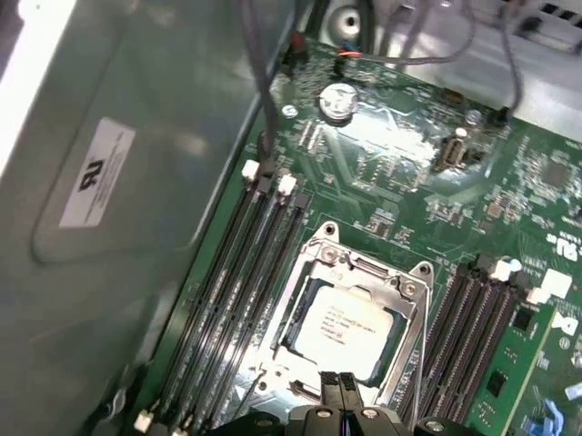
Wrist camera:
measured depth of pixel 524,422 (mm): 189
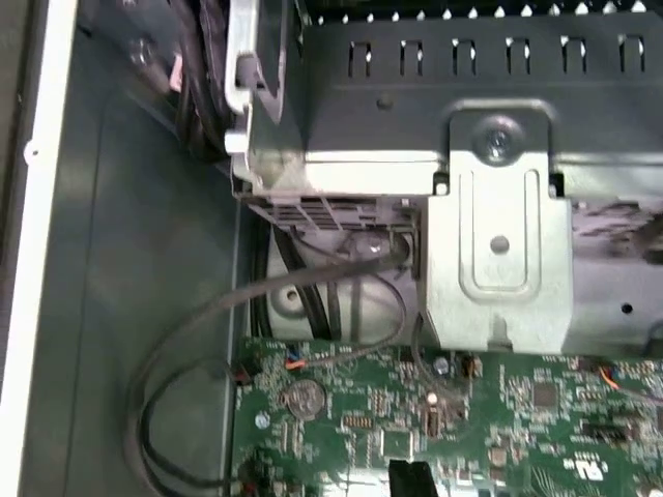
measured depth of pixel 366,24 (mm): 146
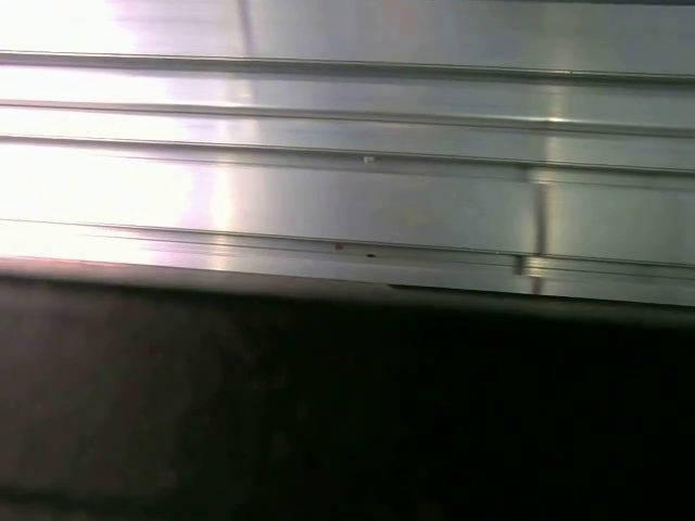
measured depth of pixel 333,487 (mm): 156
